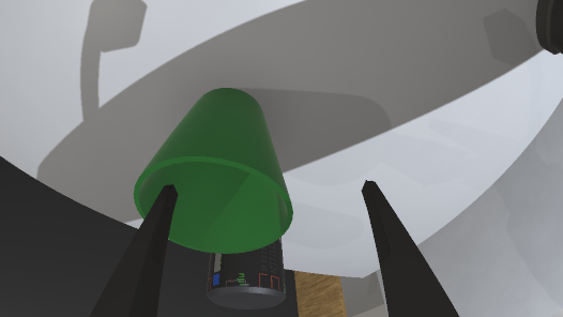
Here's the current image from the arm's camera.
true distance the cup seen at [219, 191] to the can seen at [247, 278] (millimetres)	77
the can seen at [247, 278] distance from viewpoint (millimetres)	179
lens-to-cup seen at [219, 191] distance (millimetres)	180
